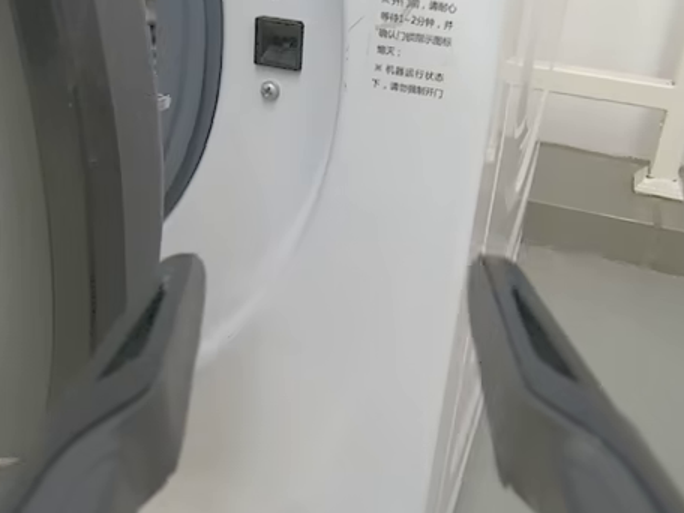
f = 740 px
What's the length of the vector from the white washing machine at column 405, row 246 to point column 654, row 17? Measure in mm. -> 893
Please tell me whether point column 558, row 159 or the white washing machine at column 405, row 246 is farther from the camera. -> point column 558, row 159
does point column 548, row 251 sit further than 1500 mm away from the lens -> No.
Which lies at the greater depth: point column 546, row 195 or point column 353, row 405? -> point column 546, row 195
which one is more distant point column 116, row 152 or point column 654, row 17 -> point column 654, row 17
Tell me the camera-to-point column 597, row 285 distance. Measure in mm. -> 1043
